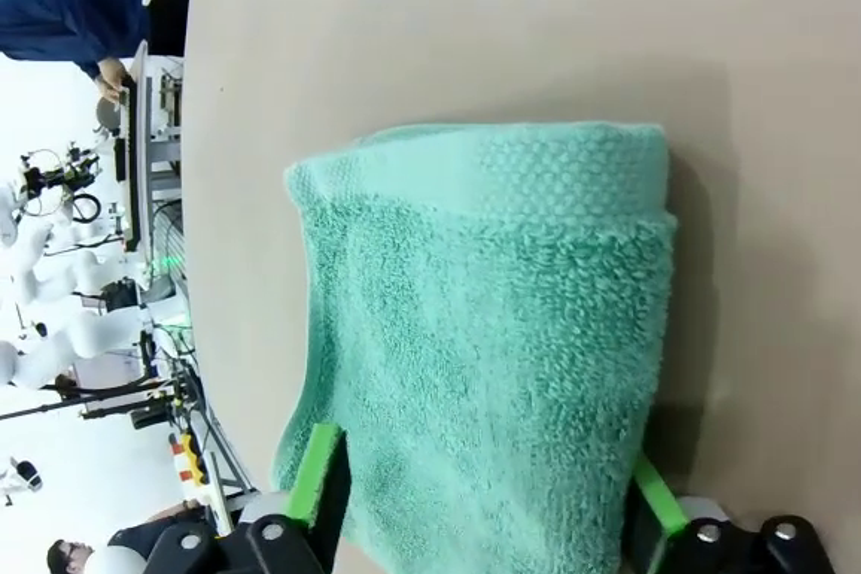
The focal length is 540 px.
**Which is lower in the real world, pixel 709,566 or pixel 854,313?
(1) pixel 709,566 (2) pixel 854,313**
2

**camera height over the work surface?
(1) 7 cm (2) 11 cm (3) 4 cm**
2

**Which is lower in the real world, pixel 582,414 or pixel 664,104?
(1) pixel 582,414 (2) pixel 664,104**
2

